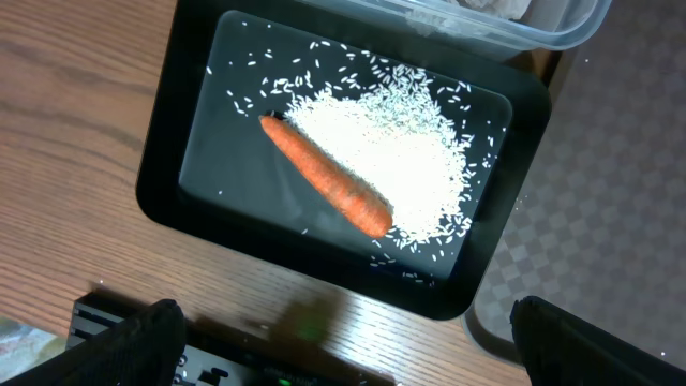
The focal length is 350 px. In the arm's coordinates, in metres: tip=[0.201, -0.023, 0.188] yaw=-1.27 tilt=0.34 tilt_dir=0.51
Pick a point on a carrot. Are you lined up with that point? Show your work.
Carrot: at (351, 197)
Spot straight below the gripper: (360, 210)
Error right in the image ≈ -0.008 m
Error up in the image ≈ 0.009 m
Image right, in the arm's axes = (cos(yaw), sin(yaw)) = (cos(-1.27), sin(-1.27)) = (0.296, -0.955)
Image up, in the arm's axes = (-sin(yaw), cos(yaw)) = (0.955, 0.296)
Move = error right * image right + error up * image up = -0.008 * (0.296, -0.955) + 0.009 * (0.955, 0.296) = (0.006, 0.010) m
New position = tip + move = (0.201, -0.023) + (0.006, 0.010) = (0.207, -0.013) m
Distance to move = sqrt(0.006^2 + 0.010^2) = 0.012 m
Lined up (within 0.02 m)? 0.012 < 0.02, so yes
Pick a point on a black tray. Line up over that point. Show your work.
Black tray: at (232, 218)
Spot straight below the gripper: (360, 210)
Error right in the image ≈ -0.113 m
Error up in the image ≈ -0.014 m
Image right, in the arm's axes = (cos(yaw), sin(yaw)) = (cos(-1.27), sin(-1.27)) = (0.296, -0.955)
Image up, in the arm's axes = (-sin(yaw), cos(yaw)) = (0.955, 0.296)
Move = error right * image right + error up * image up = -0.113 * (0.296, -0.955) + (-0.014) * (0.955, 0.296) = (-0.047, 0.104) m
New position = tip + move = (0.201, -0.023) + (-0.047, 0.104) = (0.154, 0.081) m
Distance to move = sqrt((-0.047)^2 + 0.104^2) = 0.114 m
Lined up to begin with (within 0.02 m)? 0.114 >= 0.02, so no
